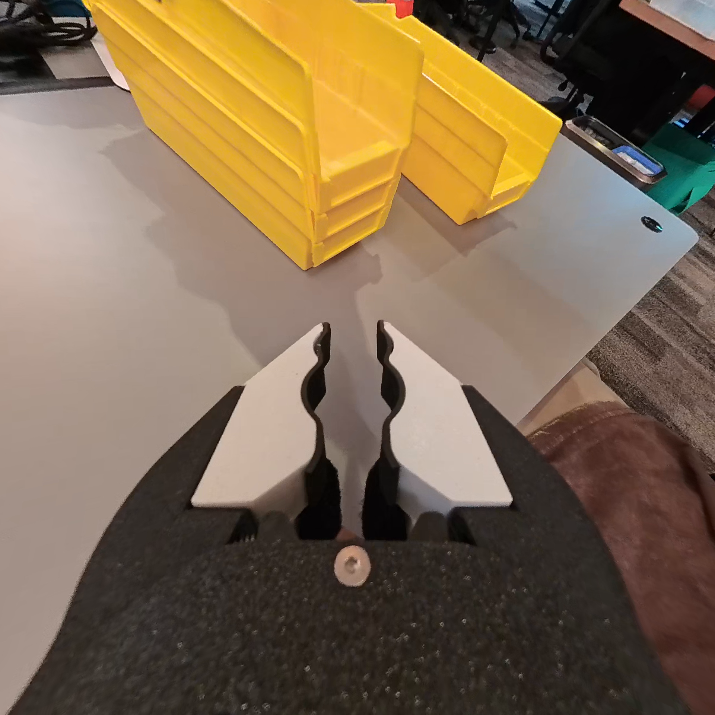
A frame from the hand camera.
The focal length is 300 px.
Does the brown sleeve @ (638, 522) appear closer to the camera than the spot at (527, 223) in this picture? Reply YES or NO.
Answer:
YES
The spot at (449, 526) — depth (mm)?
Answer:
Around 64 mm
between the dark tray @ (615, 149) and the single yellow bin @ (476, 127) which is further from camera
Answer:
The dark tray
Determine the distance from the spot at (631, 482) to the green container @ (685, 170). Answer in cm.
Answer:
Around 231.6 cm
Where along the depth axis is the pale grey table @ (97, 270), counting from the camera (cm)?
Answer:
Around 24.4 cm
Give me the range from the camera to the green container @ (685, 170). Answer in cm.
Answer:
Around 161.0 cm
